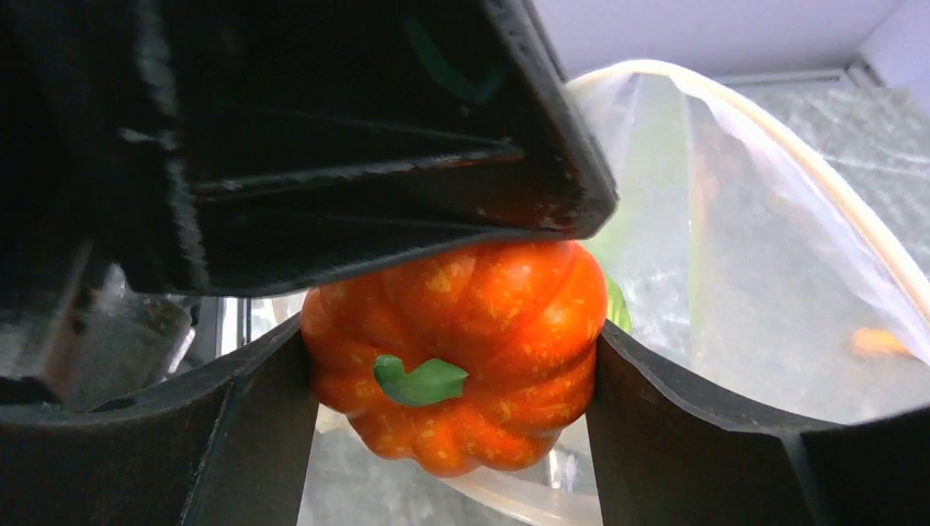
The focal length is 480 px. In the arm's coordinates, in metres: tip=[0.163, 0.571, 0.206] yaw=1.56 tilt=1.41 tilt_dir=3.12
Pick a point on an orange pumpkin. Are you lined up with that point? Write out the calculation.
Orange pumpkin: pixel (450, 339)
Where the gripper would land, going straight down: (438, 437)
Error right in the picture ≈ -0.003 m
Error up in the picture ≈ -0.023 m (measured parallel to the ground, though from here the point appears above the landing spot)
Picture right, in the arm's axes = (cos(yaw), sin(yaw)) = (cos(1.56), sin(1.56)) = (0.011, 1.000)
Picture up, in the arm's axes = (-sin(yaw), cos(yaw)) = (-1.000, 0.011)
Move = error right × picture right + error up × picture up = -0.003 × (0.011, 1.000) + (-0.023) × (-1.000, 0.011) = (0.023, -0.003) m
Target = tip + move = (0.163, 0.571) + (0.023, -0.003) = (0.186, 0.568) m
Length of the move = √(0.023² + (-0.003)²) = 0.023 m
Lined up (within 0.02 m)? 0.023 ≥ 0.02, so no
